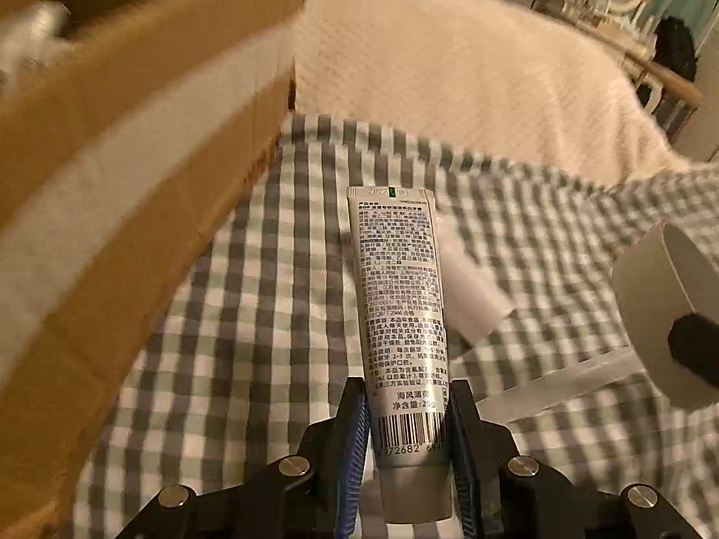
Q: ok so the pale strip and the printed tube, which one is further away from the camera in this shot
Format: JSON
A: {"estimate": "pale strip"}
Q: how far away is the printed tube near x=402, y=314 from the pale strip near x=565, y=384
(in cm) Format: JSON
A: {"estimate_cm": 13.0}
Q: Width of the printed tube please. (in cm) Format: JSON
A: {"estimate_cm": 2.4}
